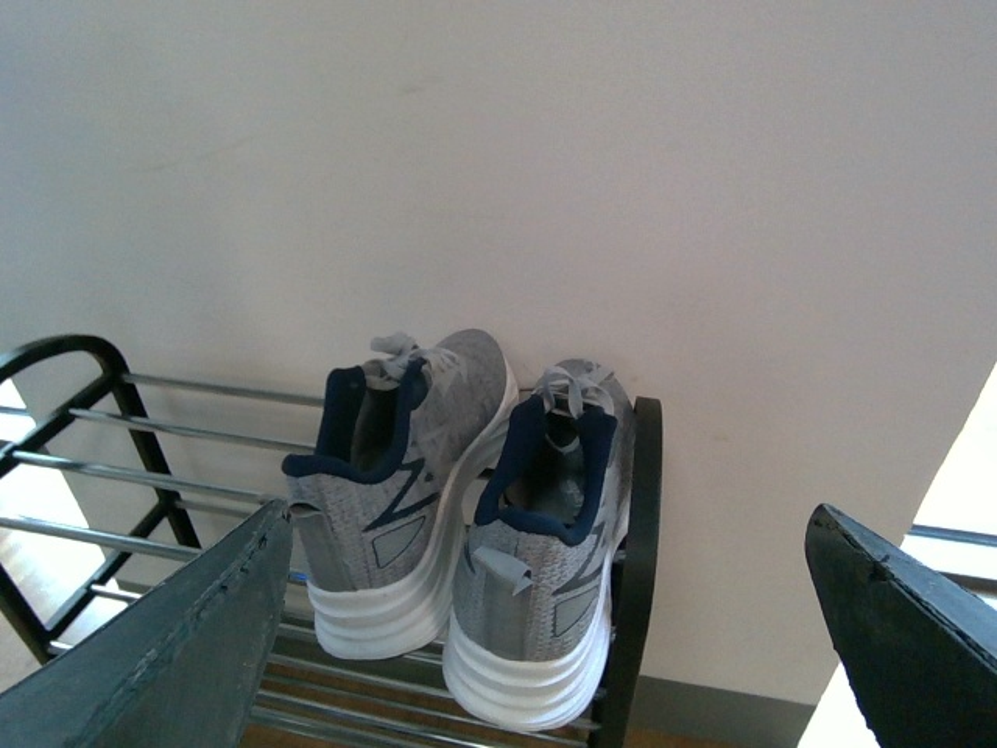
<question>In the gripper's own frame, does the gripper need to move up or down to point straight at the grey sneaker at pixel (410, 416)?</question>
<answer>down</answer>
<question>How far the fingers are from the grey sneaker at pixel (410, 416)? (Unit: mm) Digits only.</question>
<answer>218</answer>
